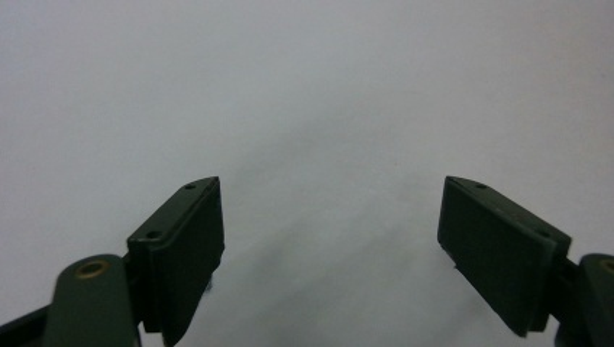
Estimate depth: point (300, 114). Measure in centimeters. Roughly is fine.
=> About 15 cm
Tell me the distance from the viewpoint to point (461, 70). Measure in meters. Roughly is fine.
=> About 0.16 m
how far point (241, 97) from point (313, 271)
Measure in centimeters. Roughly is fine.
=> About 9 cm
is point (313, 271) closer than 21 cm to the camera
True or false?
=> True
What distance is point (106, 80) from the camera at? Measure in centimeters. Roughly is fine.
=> About 18 cm
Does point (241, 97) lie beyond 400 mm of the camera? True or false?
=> False
